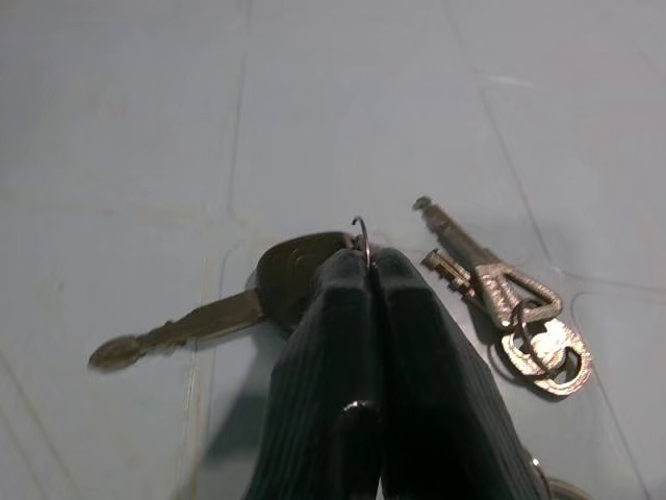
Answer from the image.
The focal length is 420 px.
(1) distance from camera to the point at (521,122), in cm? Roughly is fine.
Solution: 20 centimeters
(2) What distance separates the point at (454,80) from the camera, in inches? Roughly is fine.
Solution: 8 inches
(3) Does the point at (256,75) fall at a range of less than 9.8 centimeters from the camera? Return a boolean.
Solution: false
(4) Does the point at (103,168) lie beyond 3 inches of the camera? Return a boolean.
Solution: true
